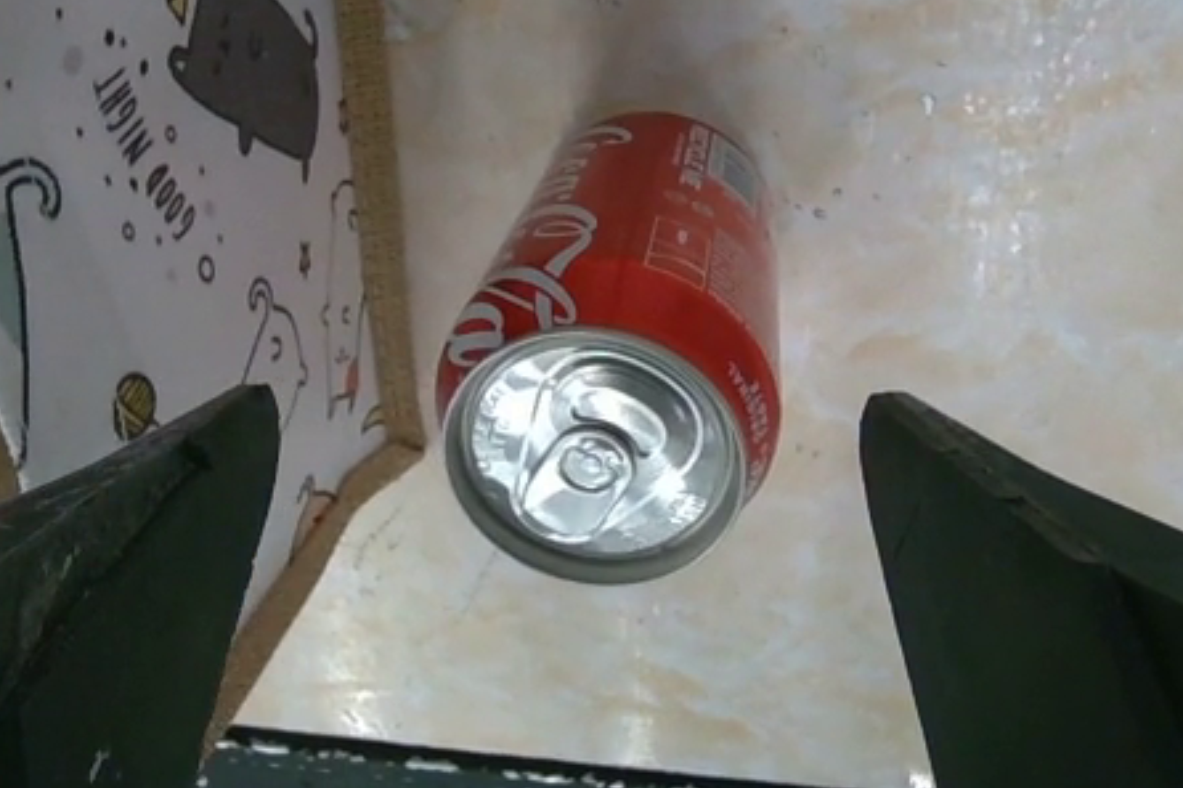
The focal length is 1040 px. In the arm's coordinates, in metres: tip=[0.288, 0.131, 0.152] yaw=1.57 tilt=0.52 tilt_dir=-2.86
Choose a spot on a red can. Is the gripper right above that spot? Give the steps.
Red can: pixel (611, 343)
Spot straight below the gripper: (597, 324)
Offset right in the picture ~ 0.003 m
Offset up in the picture ~ -0.003 m
Picture right, in the arm's axes = (cos(yaw), sin(yaw)) = (cos(1.57), sin(1.57)) = (0.001, 1.000)
Picture up, in the arm's axes = (-sin(yaw), cos(yaw)) = (-1.000, 0.001)
Move = offset right * picture right + offset up * picture up = 0.003 * (0.001, 1.000) + (-0.003) * (-1.000, 0.001) = (0.003, 0.003) m
Goal = tip + move = (0.288, 0.131) + (0.003, 0.003) = (0.291, 0.134) m
Length of the move = sqrt(0.003**2 + 0.003**2) = 0.004 m
Lined up (within 0.02 m)? 0.004 < 0.02, so yes
